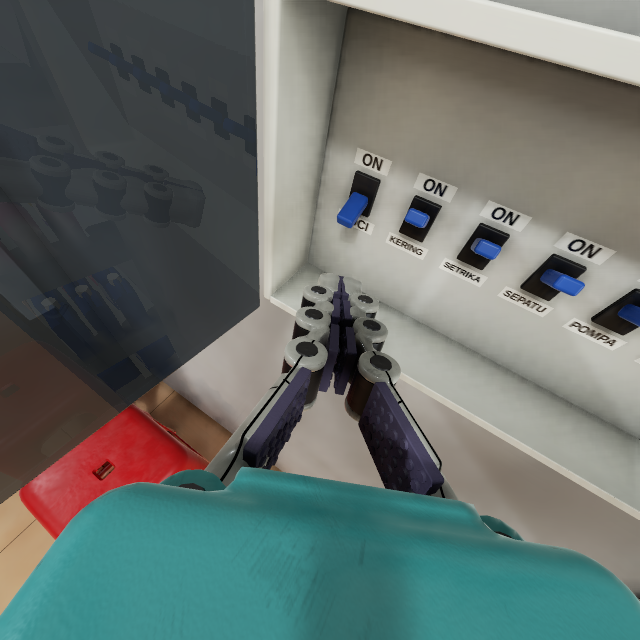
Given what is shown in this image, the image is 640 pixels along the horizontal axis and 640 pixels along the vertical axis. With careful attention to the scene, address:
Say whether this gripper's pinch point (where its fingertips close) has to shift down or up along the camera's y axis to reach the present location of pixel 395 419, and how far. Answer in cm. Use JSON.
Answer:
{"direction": "down", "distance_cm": 3.6}

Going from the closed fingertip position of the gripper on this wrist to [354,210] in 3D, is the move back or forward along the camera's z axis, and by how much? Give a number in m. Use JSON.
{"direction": "forward", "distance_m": 0.029}

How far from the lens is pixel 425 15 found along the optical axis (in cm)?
8.4

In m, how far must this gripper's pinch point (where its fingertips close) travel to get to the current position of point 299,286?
0.095

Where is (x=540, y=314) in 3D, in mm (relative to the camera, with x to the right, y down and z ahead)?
(143, -4, 175)

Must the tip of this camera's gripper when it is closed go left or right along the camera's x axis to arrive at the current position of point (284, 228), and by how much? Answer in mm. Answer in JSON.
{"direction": "left", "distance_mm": 34}

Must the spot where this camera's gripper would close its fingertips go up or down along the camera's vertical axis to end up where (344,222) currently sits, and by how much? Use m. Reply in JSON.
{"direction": "up", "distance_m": 0.057}

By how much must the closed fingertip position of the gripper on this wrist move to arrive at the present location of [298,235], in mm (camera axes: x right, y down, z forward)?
(-26, -59, 65)

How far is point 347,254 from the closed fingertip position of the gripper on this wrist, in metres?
0.091

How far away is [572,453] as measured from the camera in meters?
0.181

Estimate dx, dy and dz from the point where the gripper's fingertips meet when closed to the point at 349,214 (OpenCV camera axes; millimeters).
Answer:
(10, -61, 29)

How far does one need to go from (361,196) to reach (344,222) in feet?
0.071

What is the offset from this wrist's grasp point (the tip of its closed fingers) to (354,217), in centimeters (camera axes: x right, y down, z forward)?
(1.3, -5.9, 2.8)

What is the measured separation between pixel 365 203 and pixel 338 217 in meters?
0.021

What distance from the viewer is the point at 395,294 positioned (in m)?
0.226

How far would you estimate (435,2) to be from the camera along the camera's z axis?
3.21 inches

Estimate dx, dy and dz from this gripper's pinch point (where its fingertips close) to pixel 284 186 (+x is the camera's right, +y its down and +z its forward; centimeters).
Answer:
(-3.1, -7.3, 1.5)

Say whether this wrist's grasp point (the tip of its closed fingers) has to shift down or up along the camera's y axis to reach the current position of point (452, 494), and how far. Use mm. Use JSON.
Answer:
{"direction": "down", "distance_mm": 51}

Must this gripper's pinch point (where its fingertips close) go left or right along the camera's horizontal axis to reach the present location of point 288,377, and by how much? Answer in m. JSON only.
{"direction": "left", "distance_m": 0.019}
